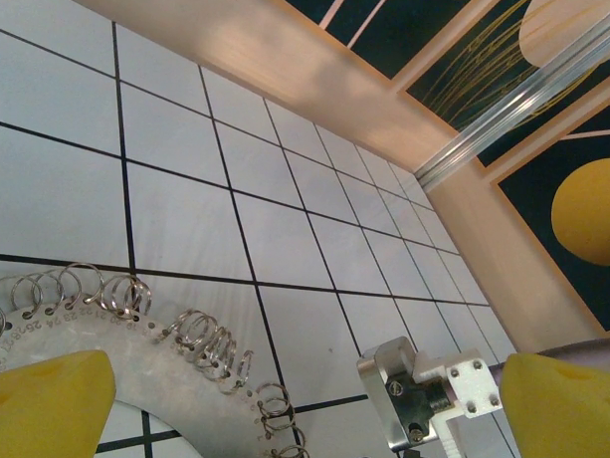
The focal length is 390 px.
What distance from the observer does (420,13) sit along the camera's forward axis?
1.780ft

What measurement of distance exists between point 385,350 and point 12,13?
381 mm

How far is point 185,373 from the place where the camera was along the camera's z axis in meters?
0.234

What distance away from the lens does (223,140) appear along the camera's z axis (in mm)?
410

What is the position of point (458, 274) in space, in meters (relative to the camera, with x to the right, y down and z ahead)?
(0.251, 0.074, 0.645)

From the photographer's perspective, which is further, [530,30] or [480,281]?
[480,281]

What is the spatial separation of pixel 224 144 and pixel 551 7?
1.854 ft

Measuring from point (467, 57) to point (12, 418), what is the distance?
72.1 centimetres

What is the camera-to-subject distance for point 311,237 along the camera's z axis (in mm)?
416

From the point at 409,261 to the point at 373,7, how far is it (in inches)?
13.44

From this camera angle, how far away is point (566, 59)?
69.2cm

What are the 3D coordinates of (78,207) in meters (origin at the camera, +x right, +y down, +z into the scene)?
(-0.147, -0.014, 0.251)

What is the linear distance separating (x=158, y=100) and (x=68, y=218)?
17.8 centimetres

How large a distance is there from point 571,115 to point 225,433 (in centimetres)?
77.1

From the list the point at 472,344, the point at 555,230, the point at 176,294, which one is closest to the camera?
the point at 176,294

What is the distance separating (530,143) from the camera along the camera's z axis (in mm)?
738

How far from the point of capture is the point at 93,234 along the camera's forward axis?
0.812ft

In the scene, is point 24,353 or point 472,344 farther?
point 472,344

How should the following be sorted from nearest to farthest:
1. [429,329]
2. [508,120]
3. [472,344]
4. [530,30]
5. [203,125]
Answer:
[203,125] → [429,329] → [472,344] → [530,30] → [508,120]

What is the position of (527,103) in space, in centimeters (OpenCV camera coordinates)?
(41.9, -23.7, 73.6)

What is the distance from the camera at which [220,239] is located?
1.057ft

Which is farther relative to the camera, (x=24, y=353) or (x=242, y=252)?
(x=242, y=252)

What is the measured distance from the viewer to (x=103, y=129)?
0.306m
